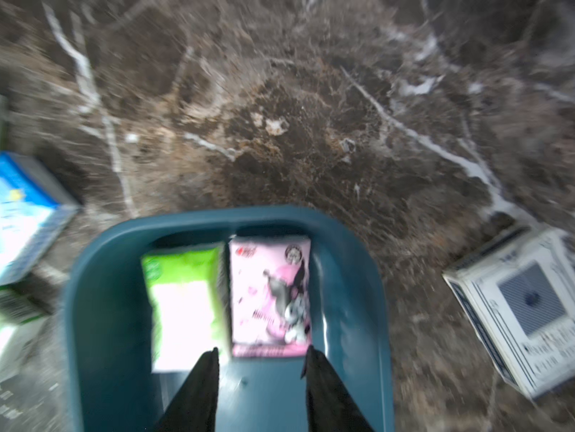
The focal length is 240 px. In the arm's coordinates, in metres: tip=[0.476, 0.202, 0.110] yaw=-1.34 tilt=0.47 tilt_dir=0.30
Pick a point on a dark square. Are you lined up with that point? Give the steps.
Dark square: at (530, 310)
Spot straight below the gripper: (263, 308)
Error right in the picture ≈ 0.176 m
Error up in the picture ≈ -0.002 m
Picture right, in the arm's axes = (cos(yaw), sin(yaw)) = (cos(-1.34), sin(-1.34)) = (0.229, -0.973)
Picture up, in the arm's axes = (-sin(yaw), cos(yaw)) = (0.973, 0.229)
Move = error right × picture right + error up × picture up = 0.176 × (0.229, -0.973) + (-0.002) × (0.973, 0.229) = (0.038, -0.172) m
New position = tip + move = (0.476, 0.202) + (0.038, -0.172) = (0.514, 0.030) m
Distance to move = √(0.038² + (-0.172)²) = 0.176 m
Lined up (within 0.02 m)? 0.176 ≥ 0.02, so no
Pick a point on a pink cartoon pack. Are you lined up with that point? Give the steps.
Pink cartoon pack: at (270, 295)
Spot straight below the gripper: (263, 308)
Error right in the picture ≈ 0.004 m
Error up in the picture ≈ 0.007 m
Picture right, in the arm's axes = (cos(yaw), sin(yaw)) = (cos(-1.34), sin(-1.34)) = (0.229, -0.973)
Picture up, in the arm's axes = (-sin(yaw), cos(yaw)) = (0.973, 0.229)
Move = error right × picture right + error up × picture up = 0.004 × (0.229, -0.973) + 0.007 × (0.973, 0.229) = (0.008, -0.002) m
New position = tip + move = (0.476, 0.202) + (0.008, -0.002) = (0.484, 0.200) m
Distance to move = √(0.008² + (-0.002)²) = 0.008 m
Lined up (within 0.02 m)? 0.008 < 0.02, so yes
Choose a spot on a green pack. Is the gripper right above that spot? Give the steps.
Green pack: at (184, 303)
Spot straight below the gripper: (263, 308)
Error right in the picture ≈ -0.049 m
Error up in the picture ≈ 0.002 m
Picture right, in the arm's axes = (cos(yaw), sin(yaw)) = (cos(-1.34), sin(-1.34)) = (0.229, -0.973)
Picture up, in the arm's axes = (-sin(yaw), cos(yaw)) = (0.973, 0.229)
Move = error right × picture right + error up × picture up = -0.049 × (0.229, -0.973) + 0.002 × (0.973, 0.229) = (-0.009, 0.048) m
New position = tip + move = (0.476, 0.202) + (-0.009, 0.048) = (0.467, 0.250) m
Distance to move = √((-0.009)² + 0.048²) = 0.049 m
Lined up (within 0.02 m)? 0.049 ≥ 0.02, so no
